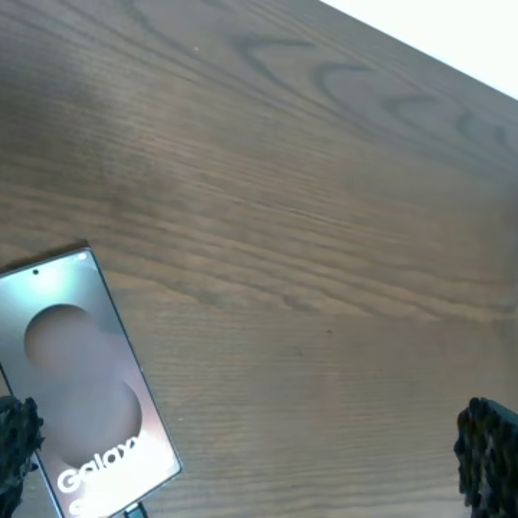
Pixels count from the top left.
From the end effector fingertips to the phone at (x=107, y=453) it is 22.8 cm.
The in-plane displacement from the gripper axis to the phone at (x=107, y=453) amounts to 8.8 cm left and 16.2 cm down.
